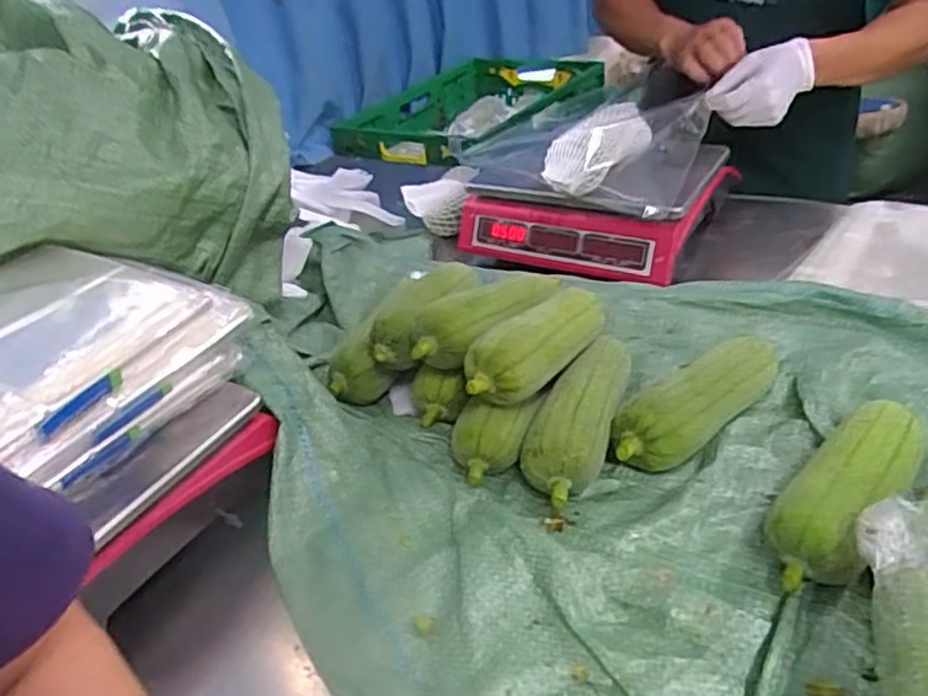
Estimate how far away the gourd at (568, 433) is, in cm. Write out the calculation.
Edges: (624, 343), (552, 507)
Real size: about 16.2 cm
Size in the image = sqrt((624 - 552)^2 + (507 - 343)^2) = 179 px
Focal length: about 710 px
Depth = focal length * real size / size in the image = 710 * 16.2 / 179 = 64.3 cm
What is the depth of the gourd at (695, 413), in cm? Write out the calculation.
Edges: (613, 458), (777, 350)
Real size: about 17.4 cm
Size in the image = sqrt((777 - 613)^2 + (458 - 350)^2) = 196 px
Depth = focal length * real size / size in the image = 710 * 17.4 / 196 = 63.0 cm
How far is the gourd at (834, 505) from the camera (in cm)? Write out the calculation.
Edges: (897, 401), (784, 591)
Real size: about 16.4 cm
Size in the image = sqrt((897 - 784)^2 + (591 - 401)^2) = 221 px
Depth = focal length * real size / size in the image = 710 * 16.4 / 221 = 52.7 cm
